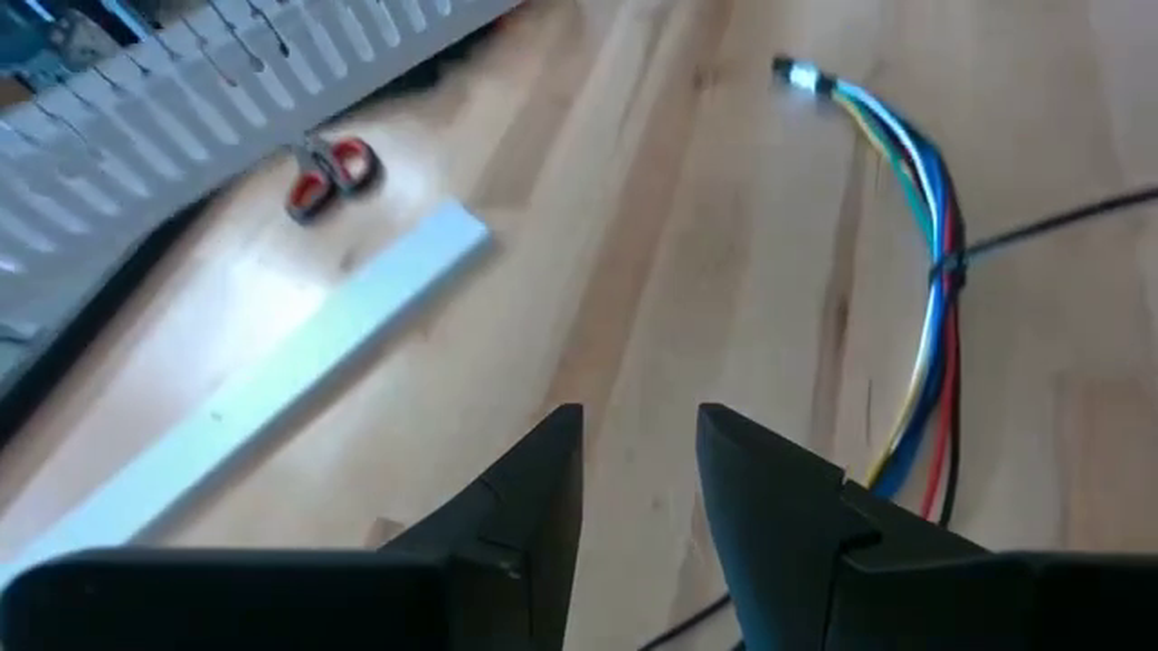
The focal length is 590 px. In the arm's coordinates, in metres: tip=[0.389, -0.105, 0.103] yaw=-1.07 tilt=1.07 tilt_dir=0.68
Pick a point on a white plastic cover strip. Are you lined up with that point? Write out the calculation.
White plastic cover strip: at (243, 413)
Spot straight below the gripper: (719, 591)
Error right in the picture ≈ -0.232 m
Error up in the picture ≈ 0.105 m
Picture right, in the arm's axes = (cos(yaw), sin(yaw)) = (cos(-1.07), sin(-1.07)) = (0.480, -0.877)
Picture up, in the arm's axes = (-sin(yaw), cos(yaw)) = (0.877, 0.480)
Move = error right * picture right + error up * picture up = -0.232 * (0.480, -0.877) + 0.105 * (0.877, 0.480) = (-0.019, 0.254) m
Goal = tip + move = (0.389, -0.105) + (-0.019, 0.254) = (0.370, 0.149) m
Length of the move = sqrt((-0.019)^2 + 0.254^2) = 0.255 m
Lined up (within 0.02 m)? 0.255 >= 0.02, so no
